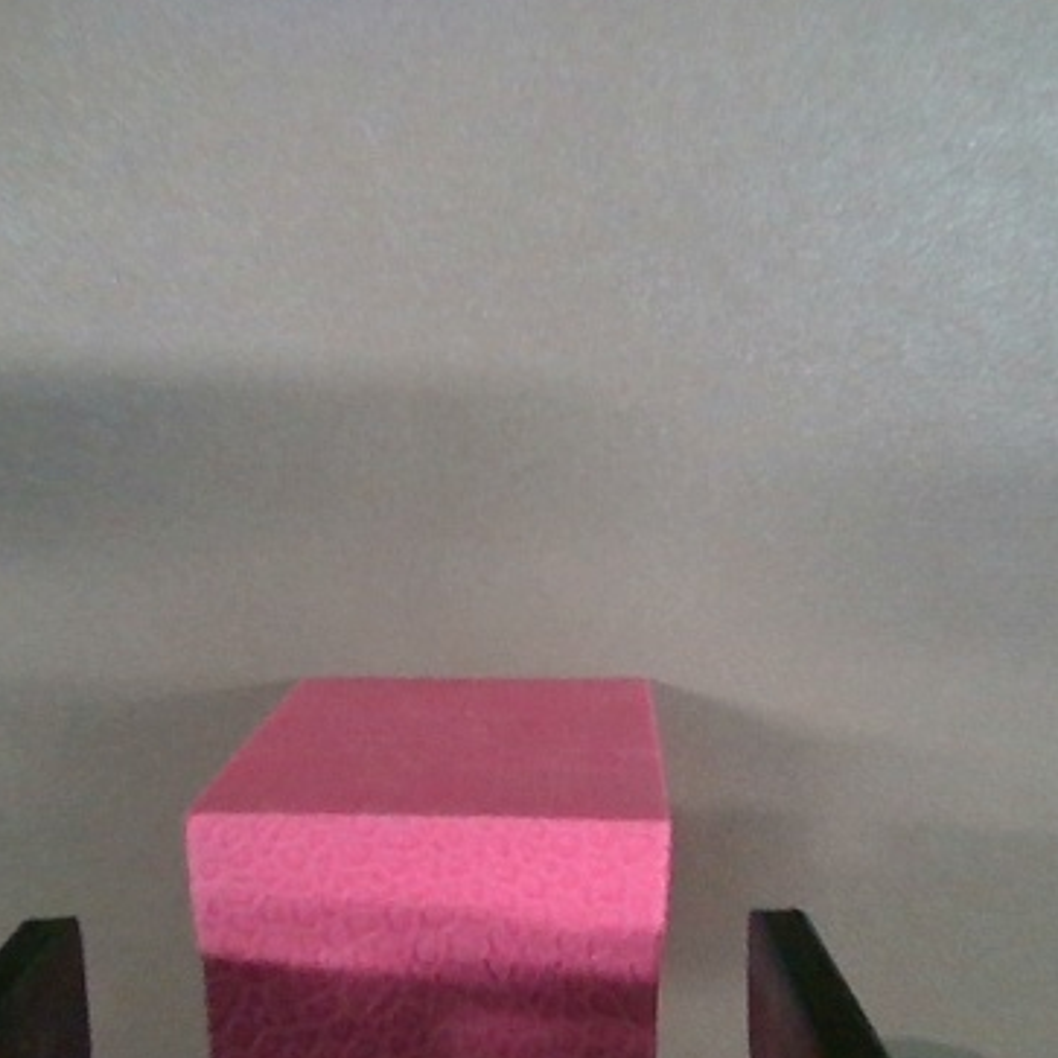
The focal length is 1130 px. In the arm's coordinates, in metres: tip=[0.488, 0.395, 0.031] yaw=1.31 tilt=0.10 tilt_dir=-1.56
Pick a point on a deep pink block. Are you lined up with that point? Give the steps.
Deep pink block: at (432, 858)
Going straight down, the gripper lands at: (419, 931)
Error right in the picture ≈ 0.006 m
Error up in the picture ≈ 0.023 m
Picture right, in the arm's axes = (cos(yaw), sin(yaw)) = (cos(1.31), sin(1.31)) = (0.258, 0.966)
Picture up, in the arm's axes = (-sin(yaw), cos(yaw)) = (-0.966, 0.258)
Move = error right × picture right + error up × picture up = 0.006 × (0.258, 0.966) + 0.023 × (-0.966, 0.258) = (-0.021, 0.012) m
Goal = tip + move = (0.488, 0.395) + (-0.021, 0.012) = (0.467, 0.407) m
Distance to move = √((-0.021)² + 0.012²) = 0.024 m
Lined up (within 0.02 m)? 0.024 ≥ 0.02, so no
